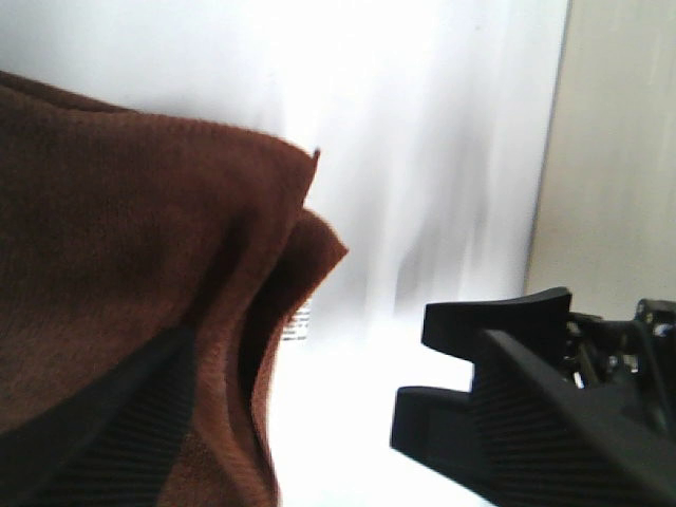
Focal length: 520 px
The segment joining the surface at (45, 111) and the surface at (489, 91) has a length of 264 mm.
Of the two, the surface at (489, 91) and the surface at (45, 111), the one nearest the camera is the surface at (45, 111).
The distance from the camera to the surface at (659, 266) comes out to 337 mm.
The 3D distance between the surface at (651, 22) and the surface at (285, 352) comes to 327 mm.
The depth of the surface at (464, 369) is 359 mm.
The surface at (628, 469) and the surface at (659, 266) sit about 317 mm from each other.
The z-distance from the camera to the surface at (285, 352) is 239 mm.
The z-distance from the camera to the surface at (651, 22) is 355 mm.
